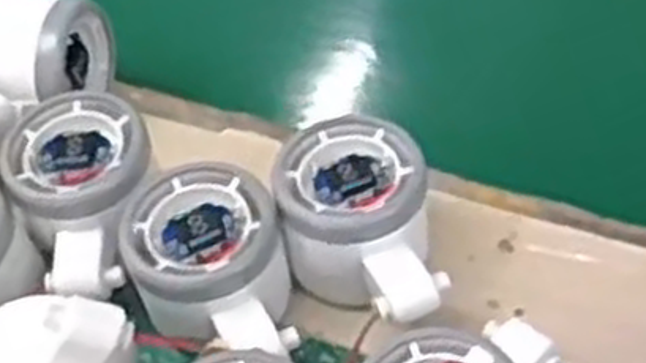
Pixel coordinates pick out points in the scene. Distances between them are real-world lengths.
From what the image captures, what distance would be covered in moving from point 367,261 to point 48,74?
176mm

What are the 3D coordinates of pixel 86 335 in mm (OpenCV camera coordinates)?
(-78, 51, 408)

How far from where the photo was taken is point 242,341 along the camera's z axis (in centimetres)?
44.8

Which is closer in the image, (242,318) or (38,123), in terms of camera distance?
(242,318)

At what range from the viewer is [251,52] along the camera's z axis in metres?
1.303

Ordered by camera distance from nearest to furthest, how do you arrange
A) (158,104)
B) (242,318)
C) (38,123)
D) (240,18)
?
(242,318)
(38,123)
(158,104)
(240,18)

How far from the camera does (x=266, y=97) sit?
133.4cm

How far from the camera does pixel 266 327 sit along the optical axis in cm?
44.9

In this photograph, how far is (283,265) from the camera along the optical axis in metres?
0.481

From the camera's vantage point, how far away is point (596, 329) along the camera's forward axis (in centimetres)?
47.2

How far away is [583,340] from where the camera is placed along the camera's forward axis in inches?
18.51

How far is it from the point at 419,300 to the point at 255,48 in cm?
87.6

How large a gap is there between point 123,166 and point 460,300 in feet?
0.471

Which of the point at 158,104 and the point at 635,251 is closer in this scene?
the point at 635,251

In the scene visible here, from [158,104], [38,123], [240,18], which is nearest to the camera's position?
[38,123]

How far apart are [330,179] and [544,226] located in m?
0.097

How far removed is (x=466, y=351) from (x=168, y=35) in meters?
0.955

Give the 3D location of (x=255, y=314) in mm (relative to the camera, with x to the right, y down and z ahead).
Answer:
(-25, 49, 454)

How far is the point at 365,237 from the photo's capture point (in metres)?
0.457

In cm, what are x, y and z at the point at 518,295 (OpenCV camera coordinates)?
(7.8, 4.6, 48.4)

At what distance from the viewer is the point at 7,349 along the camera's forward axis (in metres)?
0.432

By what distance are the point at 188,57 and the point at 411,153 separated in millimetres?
881

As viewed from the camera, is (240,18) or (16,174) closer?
(16,174)
